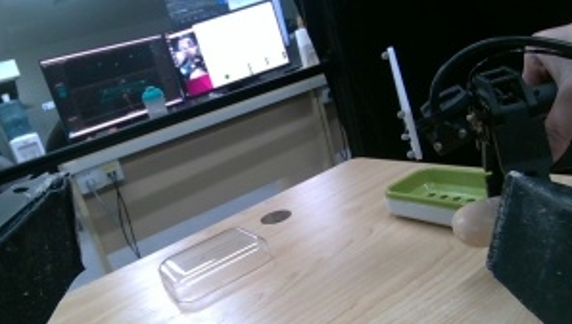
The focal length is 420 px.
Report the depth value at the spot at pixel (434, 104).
31.0cm
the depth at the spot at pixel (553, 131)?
30.1cm
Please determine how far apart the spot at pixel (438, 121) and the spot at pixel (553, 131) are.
7.3cm
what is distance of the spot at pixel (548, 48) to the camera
28.5cm
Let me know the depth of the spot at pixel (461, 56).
29.7cm
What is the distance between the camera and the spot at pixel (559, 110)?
30.0cm
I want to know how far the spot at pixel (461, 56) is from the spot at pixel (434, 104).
3.5cm
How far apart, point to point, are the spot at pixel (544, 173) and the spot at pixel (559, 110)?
4.5cm
